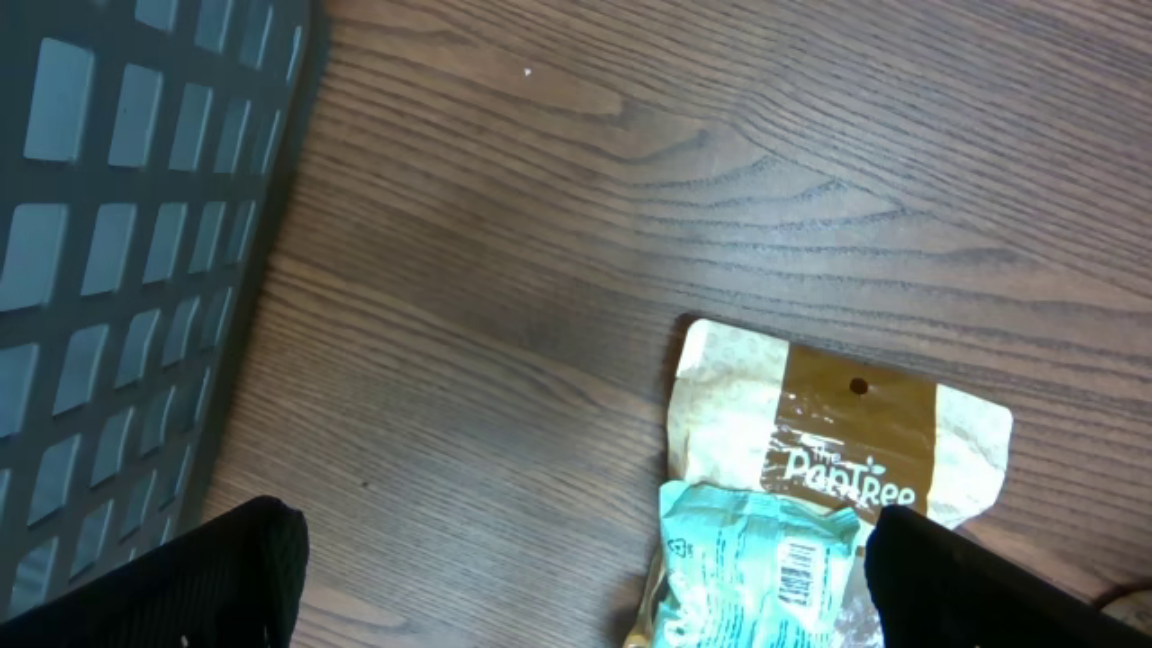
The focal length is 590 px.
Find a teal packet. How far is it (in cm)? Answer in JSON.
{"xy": [758, 555], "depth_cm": 23.6}
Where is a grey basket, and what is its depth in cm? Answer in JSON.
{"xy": [150, 116], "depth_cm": 15.2}
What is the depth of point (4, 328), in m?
0.131
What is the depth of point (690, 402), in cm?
25.1
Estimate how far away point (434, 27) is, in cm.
25.5
